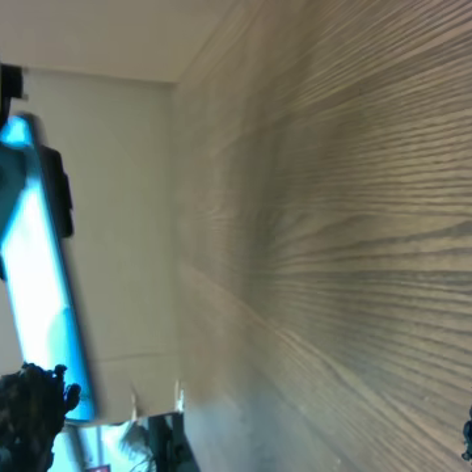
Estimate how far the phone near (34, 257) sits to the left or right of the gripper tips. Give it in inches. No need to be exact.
5 in to the left
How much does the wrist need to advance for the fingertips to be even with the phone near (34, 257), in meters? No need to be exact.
Approx. 0.12 m
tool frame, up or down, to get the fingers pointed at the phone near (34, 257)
Down
